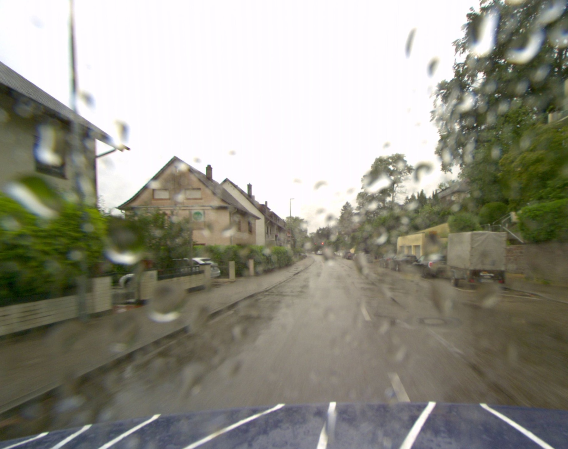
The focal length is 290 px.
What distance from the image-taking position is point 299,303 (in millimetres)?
9592

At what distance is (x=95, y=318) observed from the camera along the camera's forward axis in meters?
7.69

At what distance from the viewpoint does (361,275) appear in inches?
815

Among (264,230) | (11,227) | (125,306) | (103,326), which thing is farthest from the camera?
(264,230)

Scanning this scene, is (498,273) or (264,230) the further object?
(264,230)

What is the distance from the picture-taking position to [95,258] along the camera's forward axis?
8.19 meters

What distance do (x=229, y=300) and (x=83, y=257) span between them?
4623 mm

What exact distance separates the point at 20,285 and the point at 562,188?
744 inches

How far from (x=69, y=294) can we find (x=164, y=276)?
5.09 m

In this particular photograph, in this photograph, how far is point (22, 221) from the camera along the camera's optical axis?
661cm

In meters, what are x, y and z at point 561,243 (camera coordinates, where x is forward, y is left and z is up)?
(9.99, -11.10, -0.68)

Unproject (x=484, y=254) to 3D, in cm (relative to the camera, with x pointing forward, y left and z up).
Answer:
(1023, -788, -111)

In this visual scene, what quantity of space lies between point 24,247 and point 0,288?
0.84 metres

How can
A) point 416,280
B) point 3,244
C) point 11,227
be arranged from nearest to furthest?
point 3,244, point 11,227, point 416,280

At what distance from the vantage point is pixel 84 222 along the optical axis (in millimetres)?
7414

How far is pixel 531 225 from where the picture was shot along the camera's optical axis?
37.6 ft

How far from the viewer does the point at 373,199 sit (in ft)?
199

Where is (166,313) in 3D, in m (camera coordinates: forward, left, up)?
(8.71, 3.16, -2.52)

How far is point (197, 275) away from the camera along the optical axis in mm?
12721

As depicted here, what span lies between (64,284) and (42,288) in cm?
38

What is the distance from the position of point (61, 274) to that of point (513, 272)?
1990 centimetres

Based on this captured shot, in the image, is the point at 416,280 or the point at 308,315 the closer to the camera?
the point at 308,315

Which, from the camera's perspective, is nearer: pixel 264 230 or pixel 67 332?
pixel 67 332
